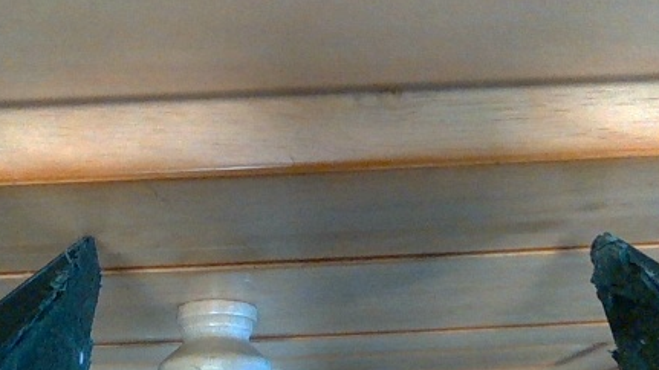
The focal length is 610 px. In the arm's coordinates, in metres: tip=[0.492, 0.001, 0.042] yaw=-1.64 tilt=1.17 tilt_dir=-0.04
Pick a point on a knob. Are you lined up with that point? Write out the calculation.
Knob: pixel (213, 353)
Spot straight below the gripper: (334, 251)
Error right in the picture ≈ -0.022 m
Error up in the picture ≈ -0.011 m
Picture right, in the arm's axes = (cos(yaw), sin(yaw)) = (cos(-1.64), sin(-1.64)) = (-0.069, -0.998)
Picture up, in the arm's axes = (-sin(yaw), cos(yaw)) = (0.998, -0.069)
Move = error right × picture right + error up × picture up = -0.022 × (-0.069, -0.998) + (-0.011) × (0.998, -0.069) = (-0.009, 0.023) m
New position = tip + move = (0.492, 0.001) + (-0.009, 0.023) = (0.483, 0.024) m
Length of the move = √((-0.009)² + 0.023²) = 0.025 m
Lined up (within 0.02 m)? 0.025 ≥ 0.02, so no
